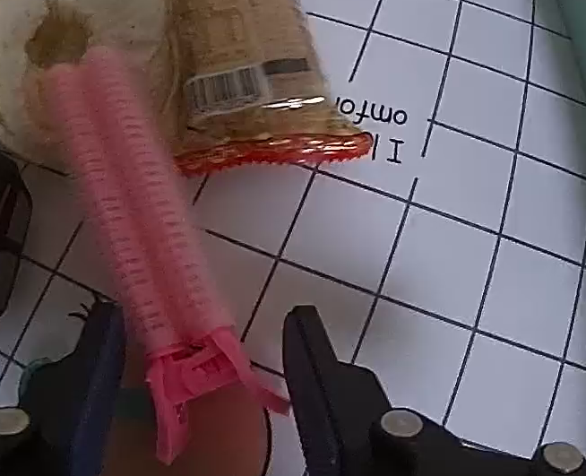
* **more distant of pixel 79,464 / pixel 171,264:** Pixel 171,264.
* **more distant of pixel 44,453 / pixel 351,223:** Pixel 351,223.
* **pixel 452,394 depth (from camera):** 137 mm.
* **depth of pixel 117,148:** 127 mm.
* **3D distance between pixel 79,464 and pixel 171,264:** 55 mm.
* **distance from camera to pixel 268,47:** 145 mm.
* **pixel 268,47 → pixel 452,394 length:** 105 mm.
